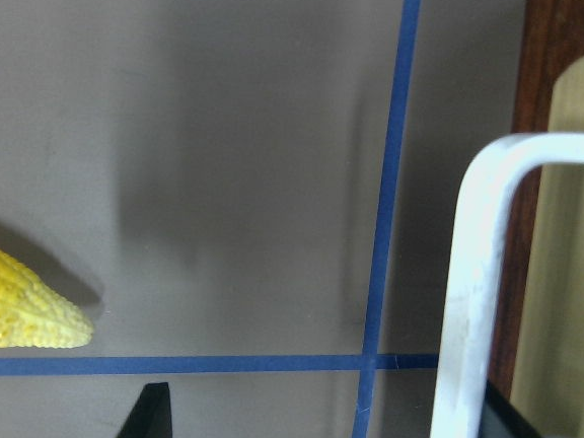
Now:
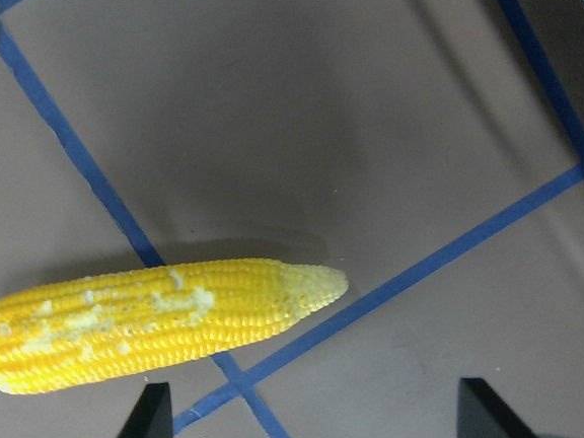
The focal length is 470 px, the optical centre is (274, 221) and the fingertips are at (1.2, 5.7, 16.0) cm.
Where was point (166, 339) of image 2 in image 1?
out of view
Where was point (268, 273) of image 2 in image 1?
[13, 283]
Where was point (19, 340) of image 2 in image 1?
out of view
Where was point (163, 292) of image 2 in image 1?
out of view
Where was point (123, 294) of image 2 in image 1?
out of view
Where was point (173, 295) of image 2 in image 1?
out of view
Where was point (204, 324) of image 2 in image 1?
out of view
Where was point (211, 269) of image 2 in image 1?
out of view
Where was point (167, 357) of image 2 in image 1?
out of view
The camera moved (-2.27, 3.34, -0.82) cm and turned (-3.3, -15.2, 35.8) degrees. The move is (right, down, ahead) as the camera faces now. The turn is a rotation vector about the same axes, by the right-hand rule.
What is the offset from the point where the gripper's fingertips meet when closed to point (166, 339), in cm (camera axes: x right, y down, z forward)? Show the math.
In image 1: out of view, so can't triangulate
Depth by eye ≈ 22.2 cm
Right of the camera = (x - centre x) * depth / focal length = (166 - 274) * 22.2 / 470 = -5.1 cm
Down from the camera = (y - centre y) * depth / focal length = (339 - 221) * 22.2 / 470 = 5.6 cm
From the fingertips = (right, down, depth) - fingertips = (-5.1, 5.6, 22.2) - (1.2, 5.7, 16.0) = (-6.3, -0.1, 6.2) cm
Between the fingers? no
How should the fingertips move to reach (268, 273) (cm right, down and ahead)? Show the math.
In image 1: (13, 283)
Lens distortion: small
Corrected for the turn = (13, 283) rotated by (3.3, 15.2, -35.8) degrees = (220, 344)
Disparity in y = 344 - 273 = 71 px
Pixels from centre = 344 - 221 = 123 px
Depth = (focal length * move down - pixels from centre * move ahead) / disparity = (470 * 3.34 - 123 * (-0.82)) / 71 = (1569.8 - (-100.86)) / 71 = 1670.66 / 71 = 23.5 cm
Right of the camera = (x - centre x) * depth / focal length = (268 - 274) * 23.5 / 470 = -0.3 cm
Down from the camera = (y - centre y) * depth / focal length = (273 - 221) * 23.5 / 470 = 2.6 cm
From the fingertips = (right, down, depth) - fingertips = (-0.3, 2.6, 23.5) - (1.2, 5.7, 16.0) = (-1.5, -3.1, 7.5) cm
Between the fingers? no
